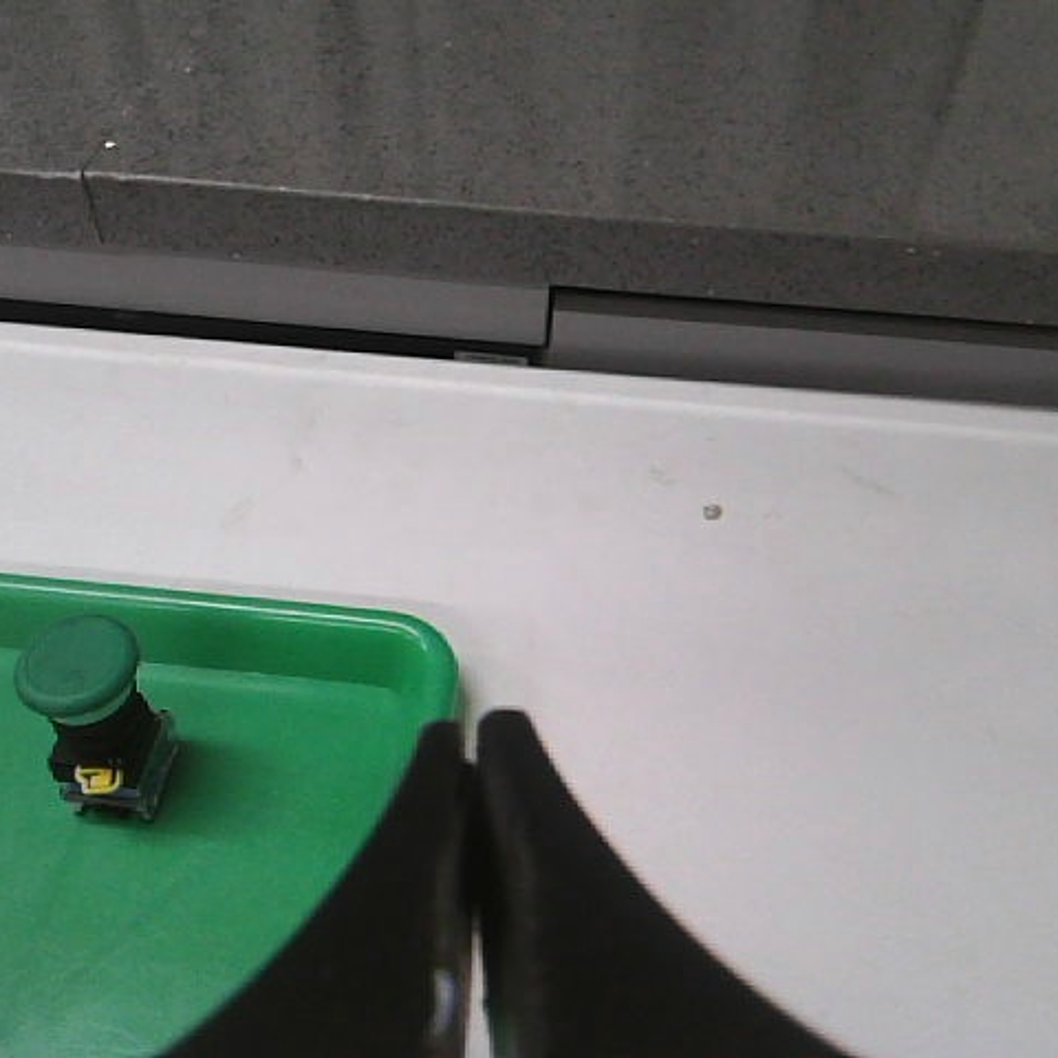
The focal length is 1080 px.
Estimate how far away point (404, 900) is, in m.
0.08
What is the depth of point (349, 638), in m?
0.43
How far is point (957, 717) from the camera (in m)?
0.43
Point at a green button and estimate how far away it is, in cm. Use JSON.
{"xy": [78, 666], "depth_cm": 34.8}
